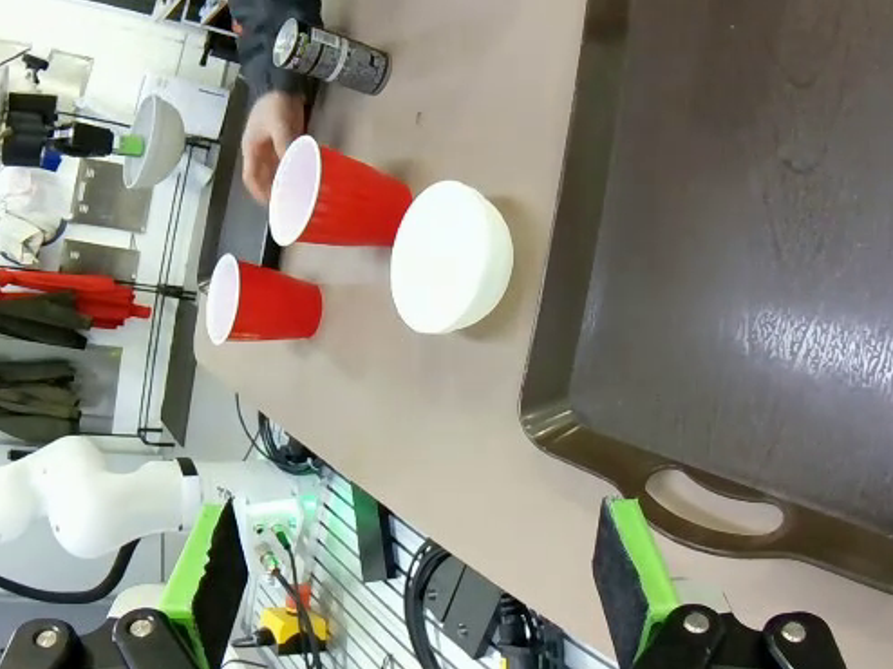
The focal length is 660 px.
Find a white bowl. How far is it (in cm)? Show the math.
Pixel: (451, 268)
Opposite edges: (451, 181), (451, 329)
Apparent span = 329 - 181 = 148 px
Real span ≈ 10.7 cm
Distance from the camera = focal length * real span / apparent span = 660 * 10.7 / 148 = 47.7 cm
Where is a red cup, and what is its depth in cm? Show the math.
Pixel: (331, 197)
Opposite edges: (317, 242), (357, 161)
Apparent span = sqrt((357 - 317)^2 + (242 - 161)^2) = 90 px
Real span ≈ 7.8 cm
Distance from the camera = focal length * real span / apparent span = 660 * 7.8 / 90 = 57.2 cm
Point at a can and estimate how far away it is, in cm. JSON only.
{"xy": [311, 51], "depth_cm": 60.1}
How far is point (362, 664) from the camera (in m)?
0.830
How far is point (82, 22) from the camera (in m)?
3.101
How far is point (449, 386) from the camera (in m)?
0.519
